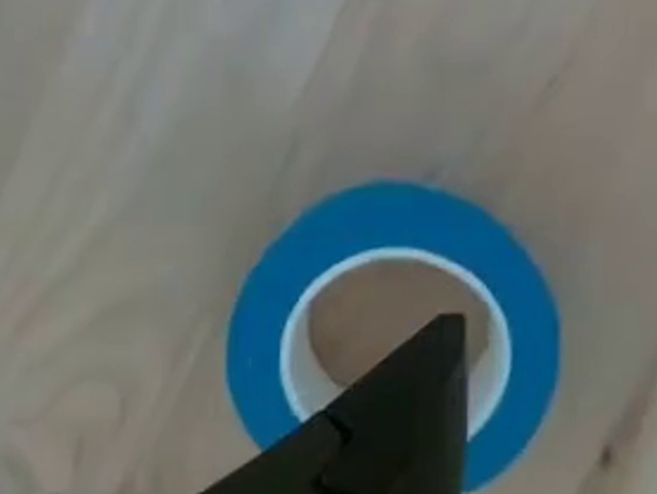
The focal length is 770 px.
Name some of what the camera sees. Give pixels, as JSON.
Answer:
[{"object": "blue tape", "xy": [390, 336]}]

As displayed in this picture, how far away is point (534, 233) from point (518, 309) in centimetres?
2.8

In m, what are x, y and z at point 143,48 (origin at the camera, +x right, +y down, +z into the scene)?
(-0.036, -0.040, 0.164)

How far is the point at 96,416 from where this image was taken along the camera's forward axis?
0.179 metres

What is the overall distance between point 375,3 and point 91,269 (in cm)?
8.1

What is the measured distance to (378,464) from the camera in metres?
0.066

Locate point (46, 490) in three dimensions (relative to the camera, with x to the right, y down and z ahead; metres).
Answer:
(-0.059, 0.052, 0.183)

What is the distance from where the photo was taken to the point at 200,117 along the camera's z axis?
16.5cm

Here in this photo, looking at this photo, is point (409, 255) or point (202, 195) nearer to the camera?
point (409, 255)

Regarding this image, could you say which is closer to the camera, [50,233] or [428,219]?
[428,219]

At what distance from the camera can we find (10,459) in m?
0.183

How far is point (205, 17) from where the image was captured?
6.36 inches

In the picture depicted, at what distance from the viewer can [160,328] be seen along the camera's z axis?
174mm

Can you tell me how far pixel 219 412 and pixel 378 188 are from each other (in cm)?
6.1

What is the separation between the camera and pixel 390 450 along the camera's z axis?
68 millimetres

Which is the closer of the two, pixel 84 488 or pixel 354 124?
pixel 354 124

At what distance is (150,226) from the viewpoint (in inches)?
6.71

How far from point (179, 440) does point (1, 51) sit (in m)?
0.088
